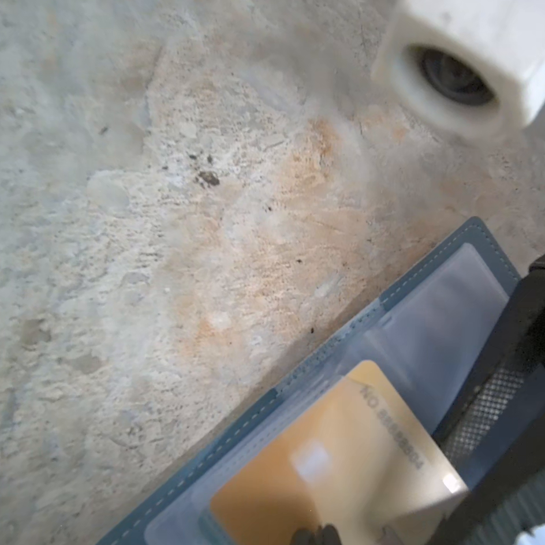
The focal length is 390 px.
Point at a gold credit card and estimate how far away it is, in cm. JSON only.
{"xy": [354, 468], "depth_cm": 10.0}
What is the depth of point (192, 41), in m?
0.12
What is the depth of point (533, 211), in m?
0.18
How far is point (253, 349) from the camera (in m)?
0.11
